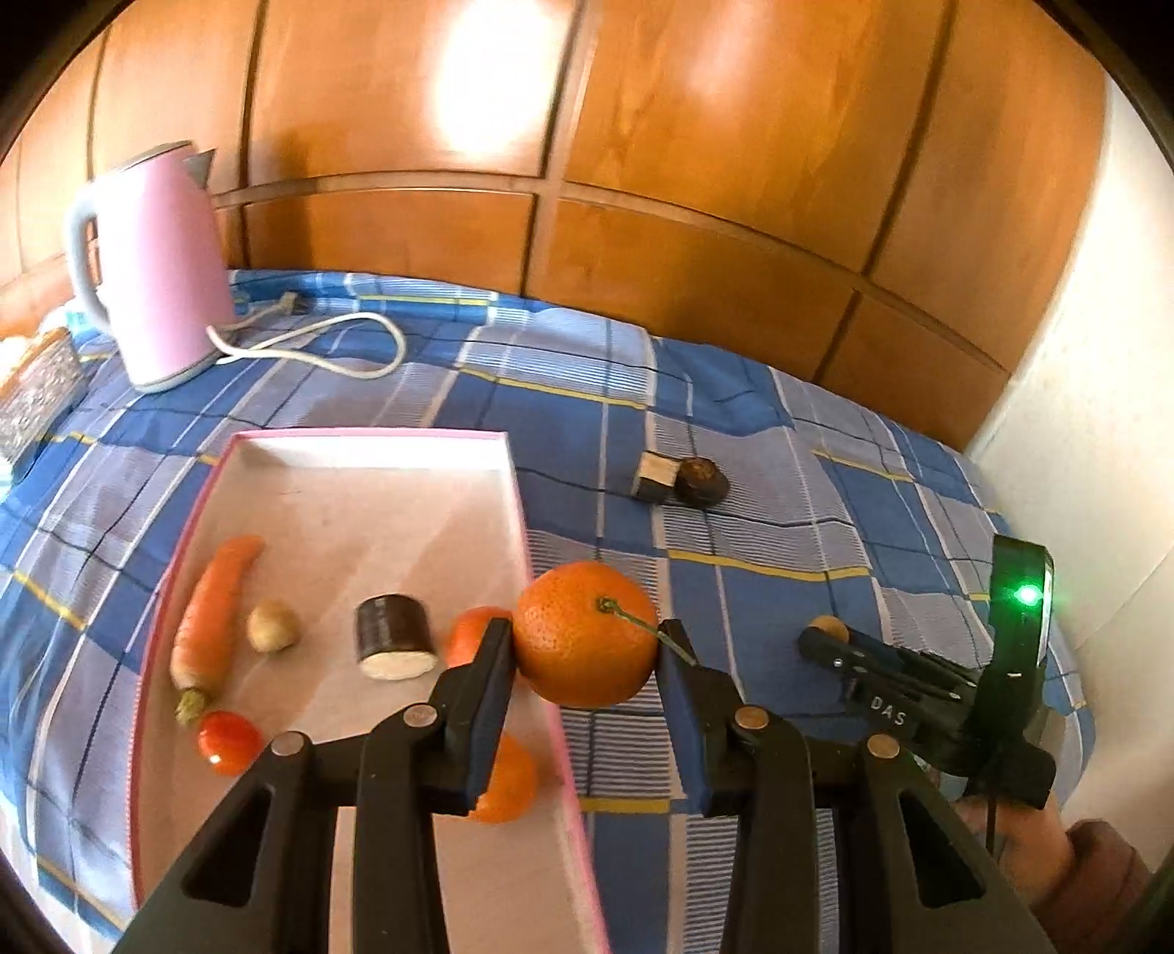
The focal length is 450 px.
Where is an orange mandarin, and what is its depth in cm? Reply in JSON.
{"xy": [583, 641], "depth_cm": 10.1}
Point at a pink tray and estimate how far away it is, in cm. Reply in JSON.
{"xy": [368, 442], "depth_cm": 25.8}
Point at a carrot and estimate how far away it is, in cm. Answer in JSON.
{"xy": [213, 613], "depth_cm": 15.4}
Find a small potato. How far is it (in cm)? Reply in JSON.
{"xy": [274, 626], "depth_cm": 16.3}
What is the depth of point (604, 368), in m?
0.395
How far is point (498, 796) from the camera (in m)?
0.137
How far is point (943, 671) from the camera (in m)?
0.184
